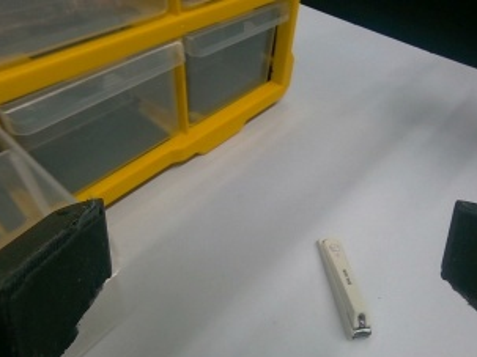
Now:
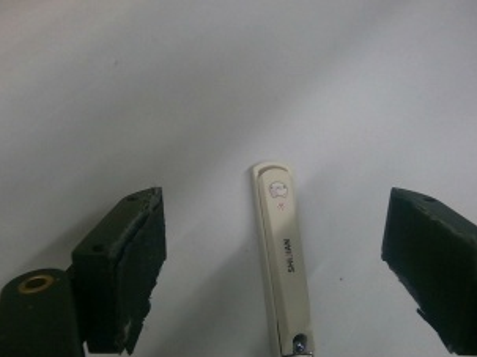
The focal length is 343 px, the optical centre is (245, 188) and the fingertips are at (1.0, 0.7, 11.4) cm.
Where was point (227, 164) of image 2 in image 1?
[299, 243]
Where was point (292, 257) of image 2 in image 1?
[349, 277]
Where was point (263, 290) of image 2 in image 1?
[335, 302]
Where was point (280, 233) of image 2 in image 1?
[340, 267]
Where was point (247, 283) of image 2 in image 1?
[325, 298]
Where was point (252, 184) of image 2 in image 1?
[319, 248]
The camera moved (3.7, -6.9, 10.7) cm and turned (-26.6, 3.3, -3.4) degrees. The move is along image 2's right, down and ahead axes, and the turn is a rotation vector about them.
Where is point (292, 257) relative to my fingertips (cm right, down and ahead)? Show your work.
Match in image 1: (349, 277)
Lens distortion: small
With the camera's turn undone = (349, 277) rotated by (26.6, -3.3, 3.4) degrees = (326, 120)
Shift in y = 120 - 257 = -137 px
Pixels from centre = 120 - 188 = -68 px
Depth = (focal length * move down - pixels from centre * move ahead) / shift = (343 * (-6.9) - (-68) * 10.7) / (-137) = (-2366.7 - (-727.6)) / (-137) = -1639.1 / (-137) = 12.0 cm
Right of the camera = (x - centre x) * depth / focal length = (292 - 245) * 12.0 / 343 = 1.6 cm
Down from the camera = (y - centre y) * depth / focal length = (257 - 188) * 12.0 / 343 = 2.4 cm
From the fingertips = (right, down, depth) - fingertips = (1.6, 2.4, 12.0) - (1.0, 0.7, 11.4) = (0.6, 1.7, 0.6) cm
Would closing now pinch that exact spot? maybe
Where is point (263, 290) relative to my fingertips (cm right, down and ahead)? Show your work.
Match in image 1: (335, 302)
Lens distortion: small
With the camera's turn undone = (335, 302) rotated by (26.6, -3.3, 3.4) degrees = (309, 142)
Shift in y = 142 - 290 = -148 px
Pixels from centre = 142 - 188 = -46 px
Depth = (focal length * move down - pixels from centre * move ahead) / shift = (343 * (-6.9) - (-46) * 10.7) / (-148) = (-2366.7 - (-492.2)) / (-148) = -1874.5 / (-148) = 12.7 cm
Right of the camera = (x - centre x) * depth / focal length = (263 - 245) * 12.7 / 343 = 0.7 cm
Down from the camera = (y - centre y) * depth / focal length = (290 - 188) * 12.7 / 343 = 3.8 cm
From the fingertips = (right, down, depth) - fingertips = (0.7, 3.8, 12.7) - (1.0, 0.7, 11.4) = (-0.3, 3.1, 1.3) cm
Would closing now pinch that exact spot? no
